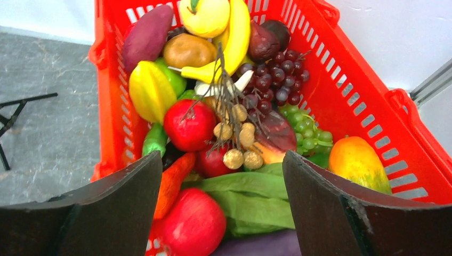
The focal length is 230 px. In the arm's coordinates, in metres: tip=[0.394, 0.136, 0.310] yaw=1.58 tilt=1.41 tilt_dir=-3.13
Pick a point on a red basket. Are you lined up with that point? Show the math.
Red basket: at (356, 109)
Spot straight below the gripper: (221, 205)
Offset right in the image ≈ 0.175 m
Offset up in the image ≈ 0.111 m
Image right, in the arm's axes = (cos(yaw), sin(yaw)) = (cos(1.58), sin(1.58)) = (-0.009, 1.000)
Image up, in the arm's axes = (-sin(yaw), cos(yaw)) = (-1.000, -0.009)
Move = offset right × image right + offset up × image up = 0.175 × (-0.009, 1.000) + 0.111 × (-1.000, -0.009) = (-0.113, 0.174) m
Goal = tip + move = (0.394, 0.136) + (-0.113, 0.174) = (0.281, 0.310) m
Distance to move = √((-0.113)² + 0.174²) = 0.207 m
Lined up (within 0.02 m)? 0.207 ≥ 0.02, so no
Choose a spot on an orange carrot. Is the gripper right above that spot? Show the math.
Orange carrot: at (176, 173)
Spot straight below the gripper: (221, 205)
Offset right in the image ≈ -0.051 m
Offset up in the image ≈ 0.027 m
Image right, in the arm's axes = (cos(yaw), sin(yaw)) = (cos(1.58), sin(1.58)) = (-0.009, 1.000)
Image up, in the arm's axes = (-sin(yaw), cos(yaw)) = (-1.000, -0.009)
Move = offset right × image right + offset up × image up = -0.051 × (-0.009, 1.000) + 0.027 × (-1.000, -0.009) = (-0.027, -0.051) m
Goal = tip + move = (0.394, 0.136) + (-0.027, -0.051) = (0.367, 0.085) m
Distance to move = √((-0.027)² + (-0.051)²) = 0.058 m
Lined up (within 0.02 m)? 0.058 ≥ 0.02, so no
